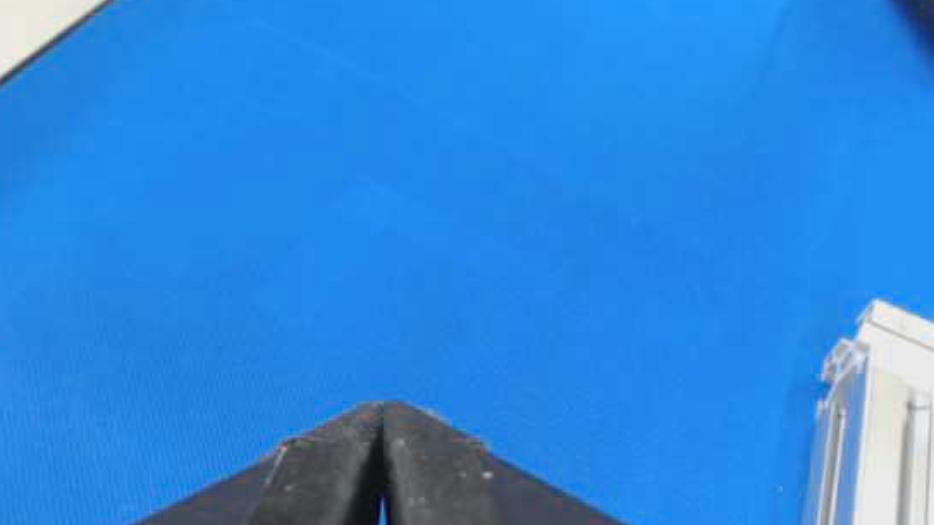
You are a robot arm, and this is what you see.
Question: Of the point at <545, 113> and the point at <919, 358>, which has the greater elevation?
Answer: The point at <919, 358>.

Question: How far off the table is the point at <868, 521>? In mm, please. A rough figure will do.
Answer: 24 millimeters.

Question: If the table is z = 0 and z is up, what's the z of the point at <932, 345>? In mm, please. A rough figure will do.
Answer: 24 millimeters.

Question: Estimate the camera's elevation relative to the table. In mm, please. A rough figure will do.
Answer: 225 millimeters.

